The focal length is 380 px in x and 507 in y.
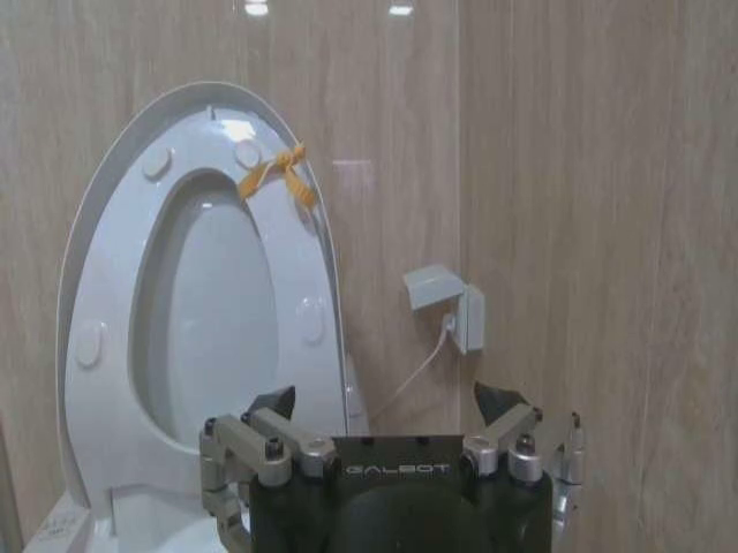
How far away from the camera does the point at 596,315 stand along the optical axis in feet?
1.35

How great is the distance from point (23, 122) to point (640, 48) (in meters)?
1.04

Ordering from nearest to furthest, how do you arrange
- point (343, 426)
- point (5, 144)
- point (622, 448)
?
point (622, 448)
point (343, 426)
point (5, 144)

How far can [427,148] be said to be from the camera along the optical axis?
842 mm

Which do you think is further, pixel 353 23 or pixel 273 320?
pixel 353 23

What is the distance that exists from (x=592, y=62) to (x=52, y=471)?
1.12 meters

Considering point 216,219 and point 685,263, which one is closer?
point 685,263

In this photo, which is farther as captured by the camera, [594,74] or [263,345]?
[263,345]

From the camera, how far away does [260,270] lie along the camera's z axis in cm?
57.0

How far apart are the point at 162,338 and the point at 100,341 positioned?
0.07m

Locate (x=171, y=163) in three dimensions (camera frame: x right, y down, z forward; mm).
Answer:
(-293, -127, 538)

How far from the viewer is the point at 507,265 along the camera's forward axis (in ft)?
2.04

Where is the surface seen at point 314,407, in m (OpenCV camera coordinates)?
(-0.079, 0.129, 0.500)

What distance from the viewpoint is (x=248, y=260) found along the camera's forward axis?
1.872ft

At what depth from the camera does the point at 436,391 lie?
2.859 feet

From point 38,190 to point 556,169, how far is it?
97.0 centimetres

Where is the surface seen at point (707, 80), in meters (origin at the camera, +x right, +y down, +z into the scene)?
(0.259, -0.115, 0.285)

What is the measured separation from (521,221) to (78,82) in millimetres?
886

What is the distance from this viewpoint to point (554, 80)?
48.1cm

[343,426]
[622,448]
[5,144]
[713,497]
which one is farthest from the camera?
[5,144]

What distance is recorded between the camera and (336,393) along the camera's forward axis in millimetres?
501

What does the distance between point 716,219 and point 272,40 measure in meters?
0.78

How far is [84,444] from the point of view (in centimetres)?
49.5
